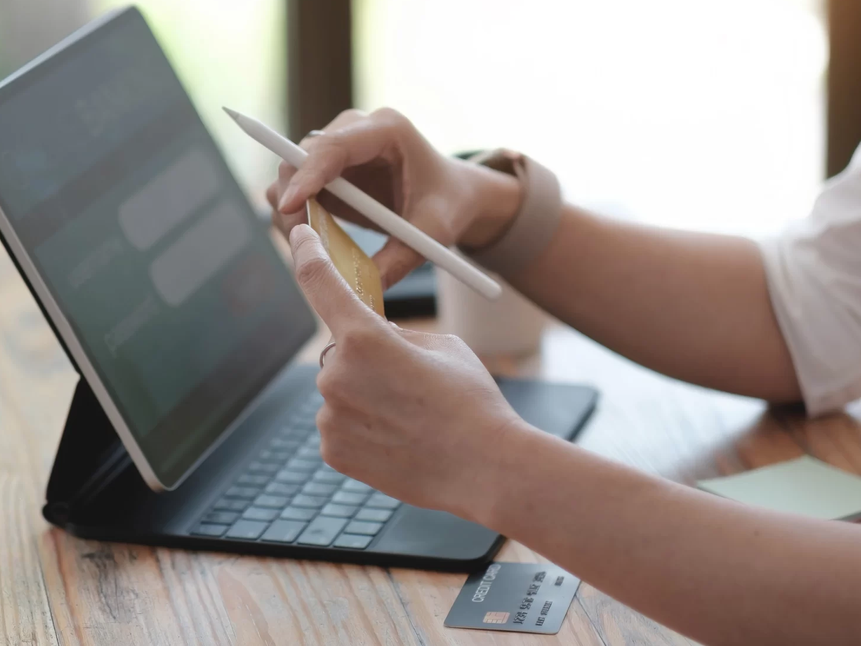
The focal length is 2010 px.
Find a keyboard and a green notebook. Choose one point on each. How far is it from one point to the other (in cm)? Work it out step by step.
Keyboard: pixel (298, 496), depth ≈ 98.6 cm
Green notebook: pixel (807, 491), depth ≈ 98.7 cm
Gap across the image ≈ 25.0 cm
Depth gap = 98.7 − 98.6 = 0.1 cm
Distance = √(gap across the image² + depth gap²) = √(25.0² + 0.1²) = 25.0 cm
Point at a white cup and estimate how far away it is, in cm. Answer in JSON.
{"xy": [488, 318], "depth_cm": 119.3}
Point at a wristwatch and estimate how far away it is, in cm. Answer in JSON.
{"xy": [525, 217], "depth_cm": 109.8}
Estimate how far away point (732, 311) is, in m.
1.096
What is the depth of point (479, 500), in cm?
83.1
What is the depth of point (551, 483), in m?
0.821
